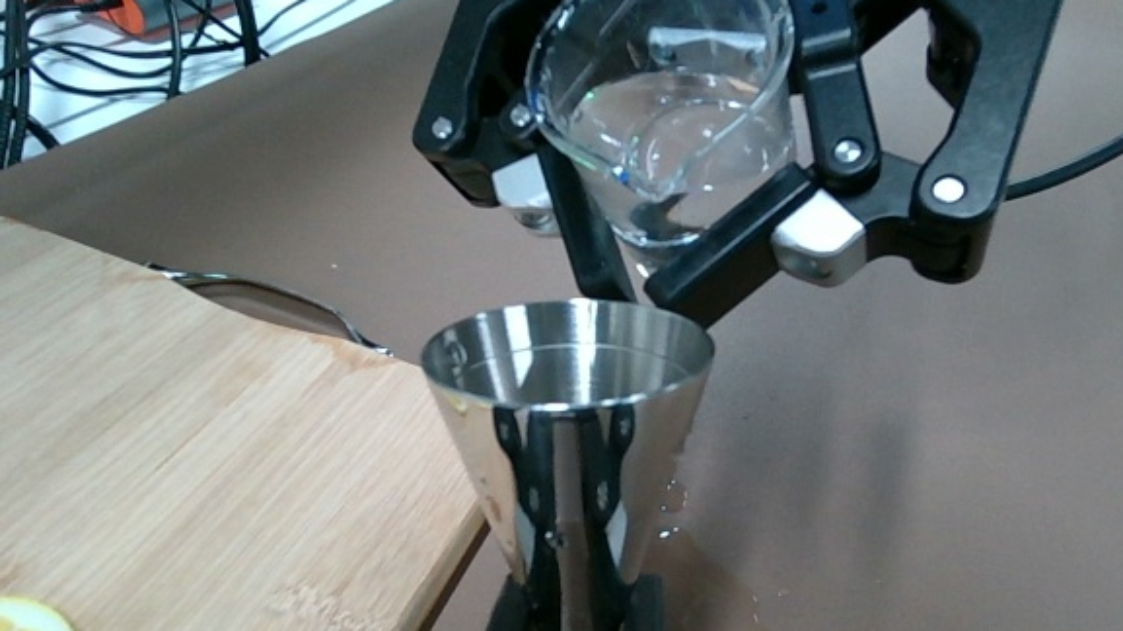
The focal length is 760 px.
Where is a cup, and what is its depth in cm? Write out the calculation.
Pixel: (658, 63)
Endpoints: (572, 159), (787, 8)
Span in the image = √((787 - 572)² + (159 - 8)²) = 263 px
Actual span ≈ 5.1 cm
Distance from the camera = focal length · actual span / span in the image = 760 · 5.1 / 263 = 14.7 cm
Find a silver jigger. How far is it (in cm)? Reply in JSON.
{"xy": [590, 480], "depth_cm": 10.8}
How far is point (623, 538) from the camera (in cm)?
11.8
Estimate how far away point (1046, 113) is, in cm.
60.6
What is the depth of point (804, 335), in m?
0.34
